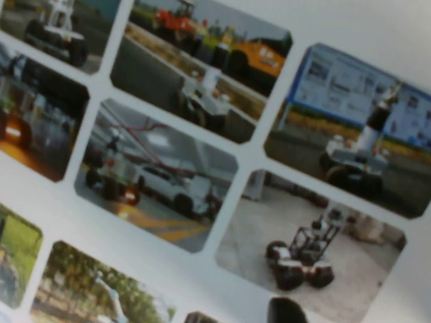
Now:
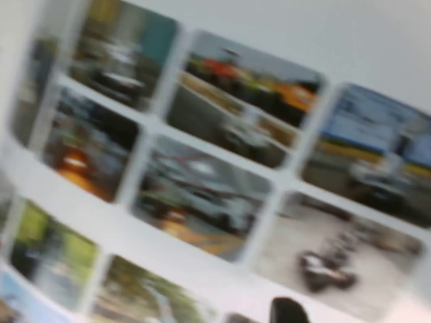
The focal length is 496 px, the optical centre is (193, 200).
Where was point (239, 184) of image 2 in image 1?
[199, 161]
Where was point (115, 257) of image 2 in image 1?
[61, 245]
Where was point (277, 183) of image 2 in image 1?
[241, 160]
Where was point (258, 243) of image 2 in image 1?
[219, 230]
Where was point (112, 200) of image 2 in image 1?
[56, 178]
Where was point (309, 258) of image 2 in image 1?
[277, 249]
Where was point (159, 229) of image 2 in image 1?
[110, 212]
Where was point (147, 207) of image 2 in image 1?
[95, 186]
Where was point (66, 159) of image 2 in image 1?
[5, 129]
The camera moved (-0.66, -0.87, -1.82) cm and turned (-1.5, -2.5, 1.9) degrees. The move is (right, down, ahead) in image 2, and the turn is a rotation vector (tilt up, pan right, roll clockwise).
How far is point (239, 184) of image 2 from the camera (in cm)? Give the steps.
Match in image 1: (199, 161)
Lens distortion: small
Without the rotation = (199, 161) rotated by (1.5, 2.5, -1.9) degrees = (219, 147)
Parallax in y = 147 − 184 = -37 px
Pixels from centre = 147 − 200 = -53 px
Depth = (focal length × move down − pixels from centre × move ahead) / parallax = (496 × (-0.87) − (-53) × (-1.82)) / (-37) = (-431.52 − 96.46) / (-37) = -527.98 / (-37) = 14.3 cm
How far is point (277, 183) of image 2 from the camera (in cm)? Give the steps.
Match in image 1: (241, 160)
Lens distortion: small
Without the rotation = (241, 160) rotated by (1.5, 2.5, -1.9) degrees = (262, 145)
Parallax in y = 145 − 183 = -38 px
Pixels from centre = 145 − 200 = -55 px
Depth = (focal length × move down − pixels from centre × move ahead) / parallax = (496 × (-0.87) − (-55) × (-1.82)) / (-38) = (-431.52 − 100.1) / (-38) = -531.62 / (-38) = 14.0 cm
